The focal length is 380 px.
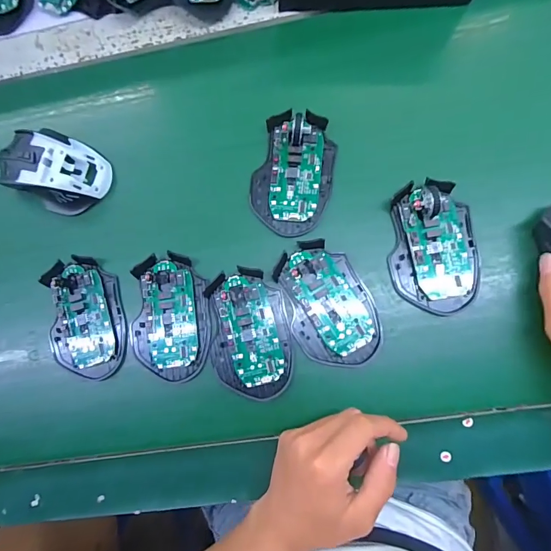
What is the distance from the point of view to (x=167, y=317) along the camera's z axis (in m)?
0.34

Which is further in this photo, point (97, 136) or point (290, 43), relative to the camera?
point (290, 43)

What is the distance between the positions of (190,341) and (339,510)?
0.18 metres

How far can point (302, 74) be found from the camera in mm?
444

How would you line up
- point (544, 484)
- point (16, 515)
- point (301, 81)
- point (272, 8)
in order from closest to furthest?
point (16, 515) → point (272, 8) → point (301, 81) → point (544, 484)

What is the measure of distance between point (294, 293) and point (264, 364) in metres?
0.07

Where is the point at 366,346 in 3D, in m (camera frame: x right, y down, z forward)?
(0.078, 0.064, 0.348)

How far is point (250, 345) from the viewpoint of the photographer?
0.34m

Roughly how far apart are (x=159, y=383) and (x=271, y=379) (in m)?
0.10

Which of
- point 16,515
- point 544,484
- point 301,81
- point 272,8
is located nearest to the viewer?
point 16,515

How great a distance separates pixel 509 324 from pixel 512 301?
20 mm

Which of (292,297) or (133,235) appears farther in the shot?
(133,235)

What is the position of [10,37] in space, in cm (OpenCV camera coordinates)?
(-29.5, -26.4, 40.2)

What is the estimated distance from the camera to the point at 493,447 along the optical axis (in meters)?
0.34

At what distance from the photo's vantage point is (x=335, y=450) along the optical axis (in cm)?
27.0

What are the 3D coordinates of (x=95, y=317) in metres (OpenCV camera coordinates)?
(-0.172, 0.040, 0.343)

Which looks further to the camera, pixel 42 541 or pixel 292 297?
pixel 42 541

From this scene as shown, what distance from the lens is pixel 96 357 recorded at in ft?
1.10

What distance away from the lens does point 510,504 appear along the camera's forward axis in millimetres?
885

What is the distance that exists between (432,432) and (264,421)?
0.14 meters

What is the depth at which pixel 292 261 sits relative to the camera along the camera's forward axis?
0.35m

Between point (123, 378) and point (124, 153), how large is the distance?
0.23 metres

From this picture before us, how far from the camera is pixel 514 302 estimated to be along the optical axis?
14.10 inches
